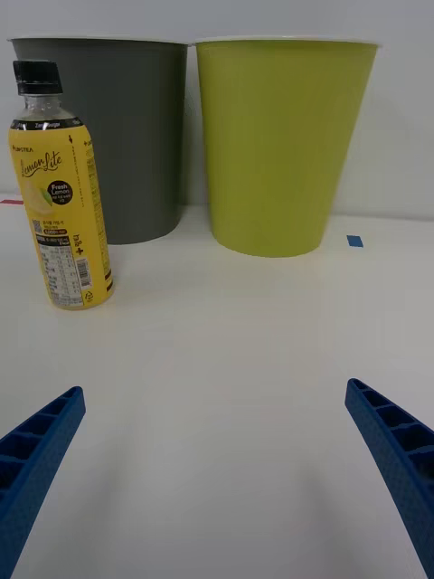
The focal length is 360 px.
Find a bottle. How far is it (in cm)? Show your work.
Pixel: (61, 216)
Opposite edges: (32, 60), (87, 309)
Apparent size = √((87 − 32)² + (309 − 60)²) = 255 px
Actual size ≈ 20.6 cm
Depth = focal length × actual size ÷ apparent size = 360 × 20.6 ÷ 255 = 29.1 cm
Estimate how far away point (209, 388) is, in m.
0.271
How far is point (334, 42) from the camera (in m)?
0.318
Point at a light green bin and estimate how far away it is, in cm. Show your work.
Pixel: (281, 140)
Opposite edges: (286, 40), (286, 256)
Apparent size = 256 − 40 = 216 px
Actual size ≈ 23.2 cm
Depth = focal length × actual size ÷ apparent size = 360 × 23.2 ÷ 216 = 38.7 cm
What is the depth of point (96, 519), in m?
0.190
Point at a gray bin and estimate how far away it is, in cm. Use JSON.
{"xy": [127, 136], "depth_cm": 39.8}
